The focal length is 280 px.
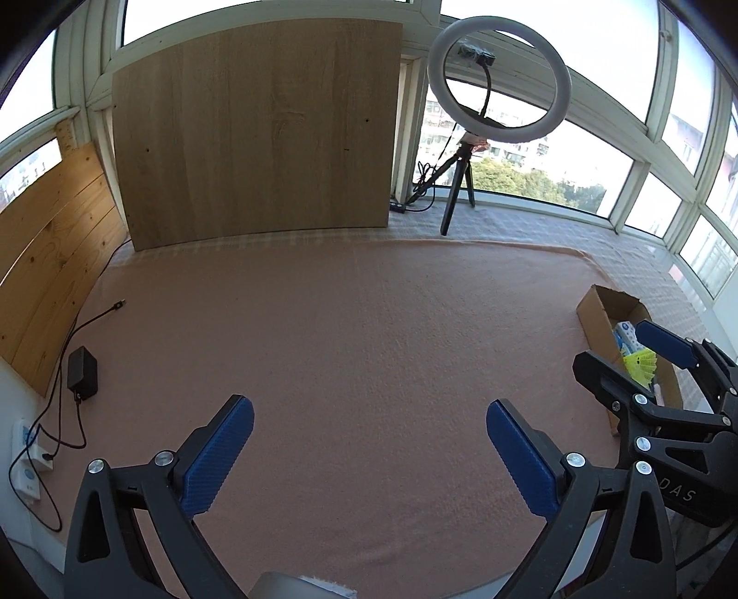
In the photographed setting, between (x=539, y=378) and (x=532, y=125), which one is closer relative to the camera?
(x=539, y=378)

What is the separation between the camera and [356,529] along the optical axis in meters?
0.210

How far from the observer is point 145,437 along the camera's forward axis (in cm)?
23.2

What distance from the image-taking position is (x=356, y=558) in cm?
18.9

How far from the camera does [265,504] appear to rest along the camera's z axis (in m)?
0.215

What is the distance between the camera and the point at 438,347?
0.359 m

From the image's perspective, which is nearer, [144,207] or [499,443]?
[499,443]

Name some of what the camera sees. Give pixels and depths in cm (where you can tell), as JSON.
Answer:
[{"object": "open cardboard box", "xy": [595, 309], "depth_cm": 36.7}, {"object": "black power adapter", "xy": [83, 373]}, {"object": "wall socket", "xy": [32, 466]}, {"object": "bare pink blanket", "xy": [369, 314], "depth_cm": 38.7}]

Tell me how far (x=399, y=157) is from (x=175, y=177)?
1.504ft

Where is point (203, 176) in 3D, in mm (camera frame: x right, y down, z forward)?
(-302, -249, 404)

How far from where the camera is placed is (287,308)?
38.2 cm

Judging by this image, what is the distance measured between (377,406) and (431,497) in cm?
11.7

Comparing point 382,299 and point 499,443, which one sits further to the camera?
point 382,299

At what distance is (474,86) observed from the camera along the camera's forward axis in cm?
43.5

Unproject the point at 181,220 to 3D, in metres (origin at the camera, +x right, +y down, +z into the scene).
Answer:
(-0.368, -0.184, 0.442)

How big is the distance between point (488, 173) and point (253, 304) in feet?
2.165

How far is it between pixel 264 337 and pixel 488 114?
63.5 cm

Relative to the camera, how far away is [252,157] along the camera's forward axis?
407 mm
